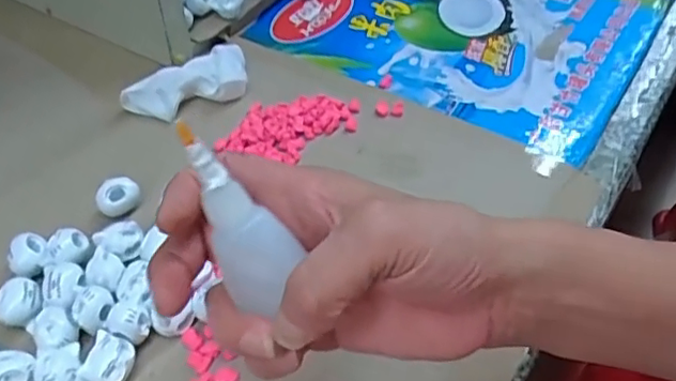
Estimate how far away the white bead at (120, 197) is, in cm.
38.5
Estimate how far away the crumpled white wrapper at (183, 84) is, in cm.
46.1
